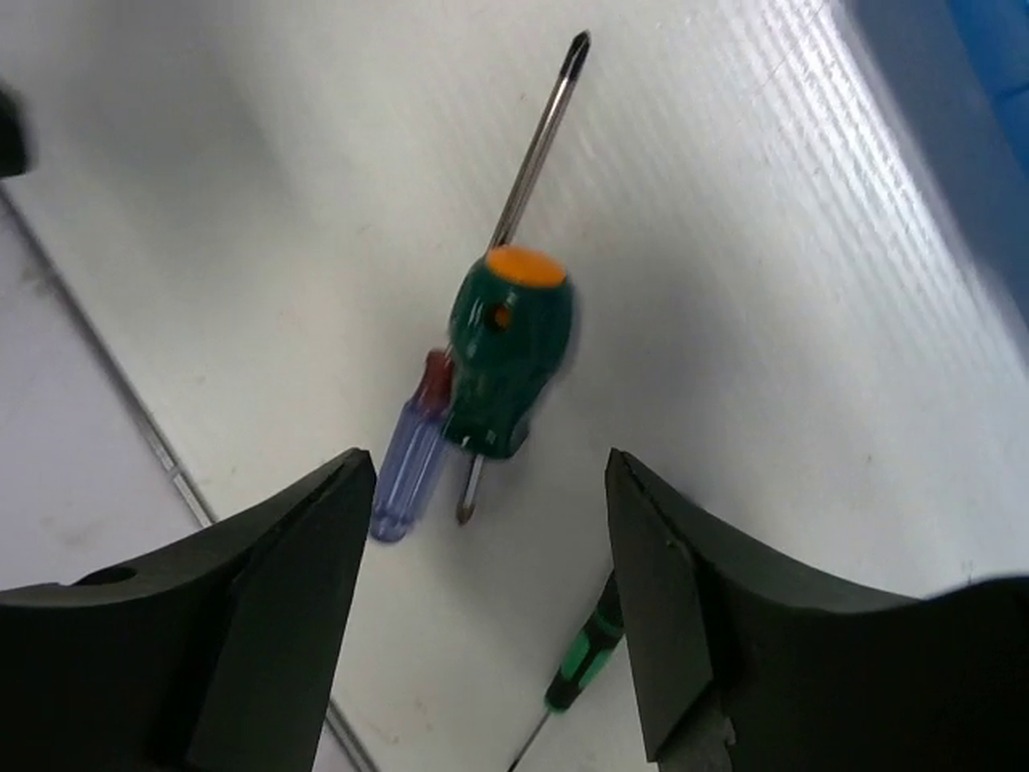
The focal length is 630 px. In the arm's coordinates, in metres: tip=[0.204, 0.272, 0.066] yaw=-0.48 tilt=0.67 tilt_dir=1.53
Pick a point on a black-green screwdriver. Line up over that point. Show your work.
Black-green screwdriver: pixel (584, 660)
Where the gripper would land: (538, 415)
Gap right in the picture ≈ 0.017 m
Gap up in the picture ≈ -0.086 m
Picture right, in the arm's axes = (cos(yaw), sin(yaw)) = (cos(-0.48), sin(-0.48)) = (0.887, -0.462)
Picture up, in the arm's axes = (-sin(yaw), cos(yaw)) = (0.462, 0.887)
Move = gap right × picture right + gap up × picture up = 0.017 × (0.887, -0.462) + (-0.086) × (0.462, 0.887) = (-0.025, -0.084) m
Goal = tip + move = (0.204, 0.272) + (-0.025, -0.084) = (0.179, 0.188) m
Length of the move = √((-0.025)² + (-0.084)²) = 0.088 m
Lined up before moving (within 0.02 m)? 0.088 ≥ 0.02, so no
